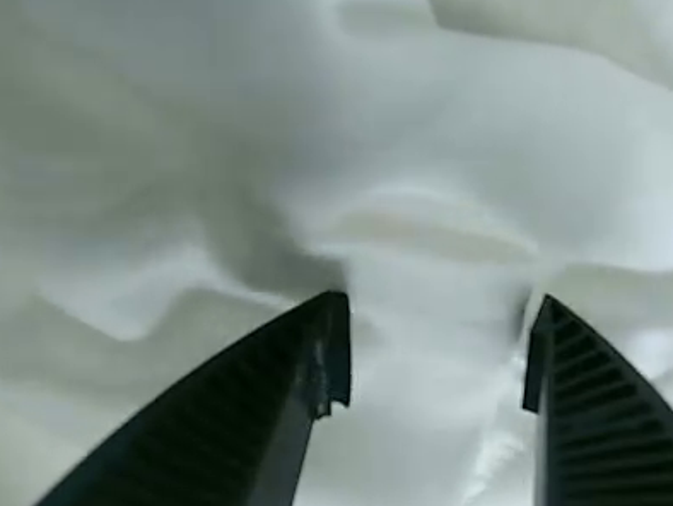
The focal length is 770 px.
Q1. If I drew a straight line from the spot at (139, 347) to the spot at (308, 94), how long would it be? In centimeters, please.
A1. 6.6 centimeters

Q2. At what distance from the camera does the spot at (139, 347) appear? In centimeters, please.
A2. 16.2 centimeters

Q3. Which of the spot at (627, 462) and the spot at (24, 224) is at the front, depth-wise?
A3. The spot at (627, 462)

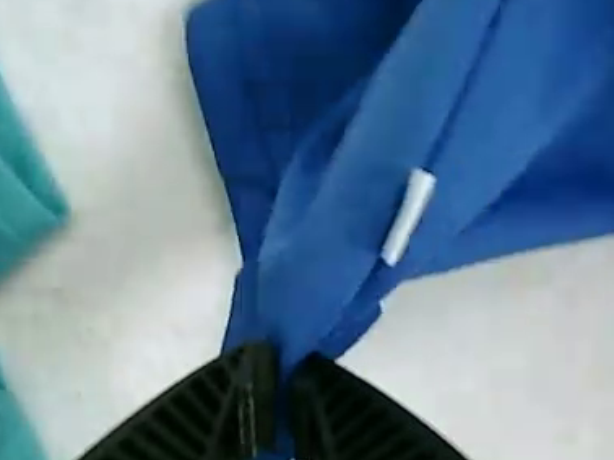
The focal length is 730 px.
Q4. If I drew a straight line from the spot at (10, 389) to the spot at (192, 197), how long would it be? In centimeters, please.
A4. 8.1 centimeters

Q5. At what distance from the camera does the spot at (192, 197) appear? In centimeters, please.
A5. 19.7 centimeters

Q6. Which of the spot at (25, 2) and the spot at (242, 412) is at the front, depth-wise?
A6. The spot at (242, 412)

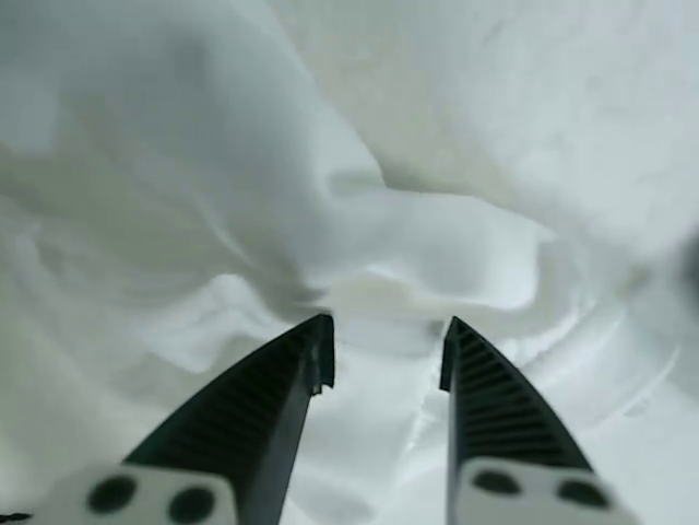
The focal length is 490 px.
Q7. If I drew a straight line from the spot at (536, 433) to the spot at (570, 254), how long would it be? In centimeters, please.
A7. 7.5 centimeters

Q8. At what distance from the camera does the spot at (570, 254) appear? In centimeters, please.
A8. 14.9 centimeters

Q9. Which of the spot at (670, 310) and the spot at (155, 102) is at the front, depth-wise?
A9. The spot at (155, 102)

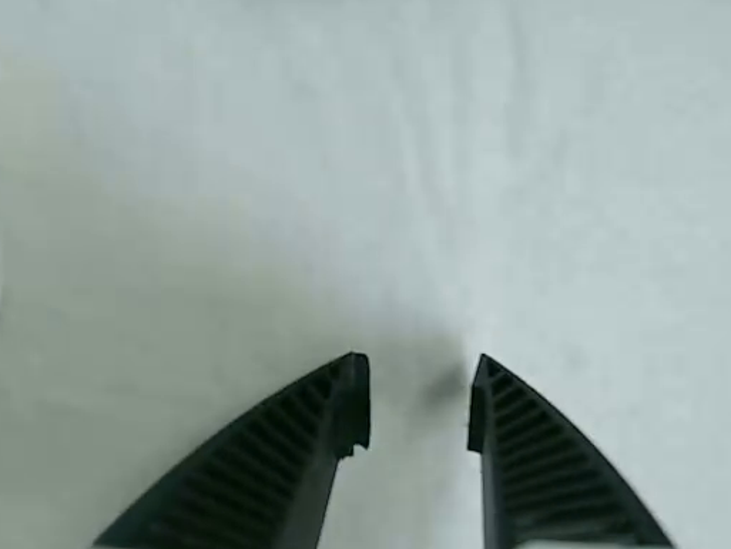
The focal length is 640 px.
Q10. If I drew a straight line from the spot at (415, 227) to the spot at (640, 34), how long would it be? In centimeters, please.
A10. 6.0 centimeters

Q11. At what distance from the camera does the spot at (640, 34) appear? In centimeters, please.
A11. 12.8 centimeters

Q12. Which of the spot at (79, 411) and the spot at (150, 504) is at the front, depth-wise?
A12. The spot at (150, 504)

